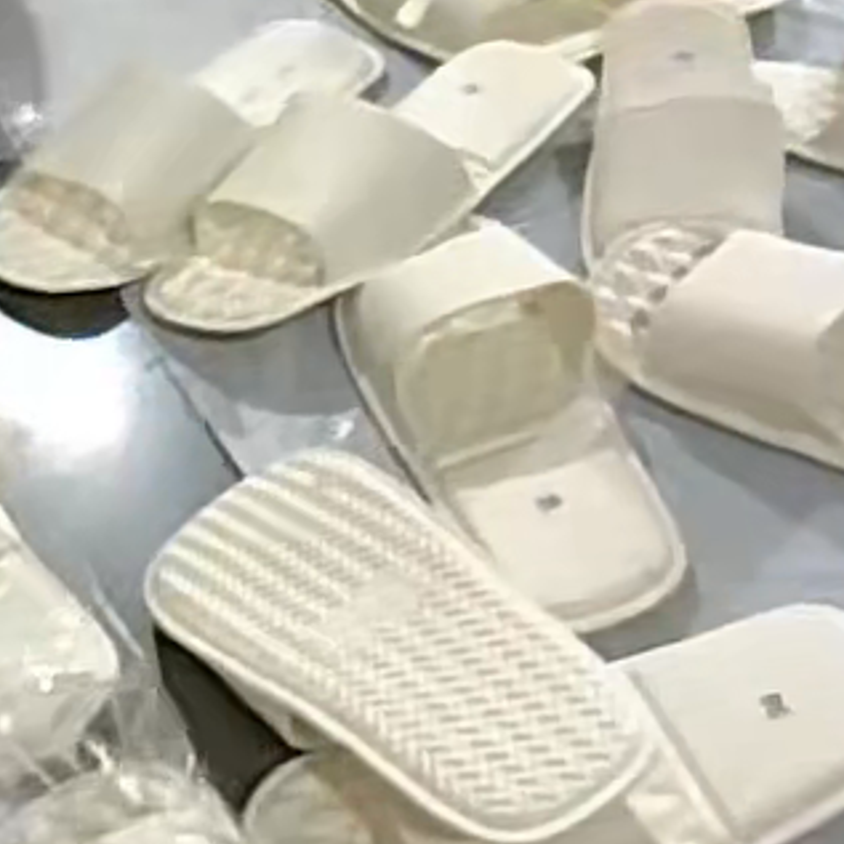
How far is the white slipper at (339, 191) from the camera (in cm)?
79.0
